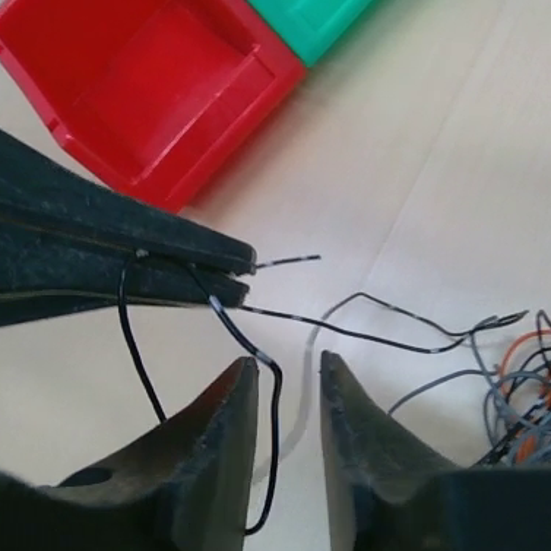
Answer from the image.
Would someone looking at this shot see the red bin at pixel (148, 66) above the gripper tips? Yes
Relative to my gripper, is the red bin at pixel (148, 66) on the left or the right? Left
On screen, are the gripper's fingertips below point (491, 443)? No
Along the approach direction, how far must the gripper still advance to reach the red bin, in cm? 30.2 cm
